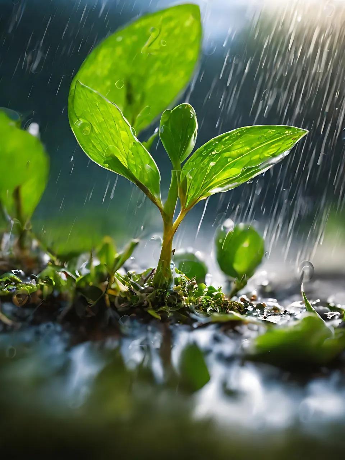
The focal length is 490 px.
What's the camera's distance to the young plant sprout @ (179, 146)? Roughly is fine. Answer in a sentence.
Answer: The camera is 117 millimetres from the young plant sprout @ (179, 146).
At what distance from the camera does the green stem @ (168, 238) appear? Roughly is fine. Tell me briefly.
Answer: 120 millimetres from the camera.
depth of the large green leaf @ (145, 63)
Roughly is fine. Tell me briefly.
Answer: Around 133 millimetres.
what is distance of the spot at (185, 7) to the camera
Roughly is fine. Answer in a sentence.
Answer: It's about 131 millimetres away.
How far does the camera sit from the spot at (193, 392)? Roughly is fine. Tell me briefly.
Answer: Around 89 millimetres.
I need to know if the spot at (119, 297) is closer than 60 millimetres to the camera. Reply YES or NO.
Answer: NO
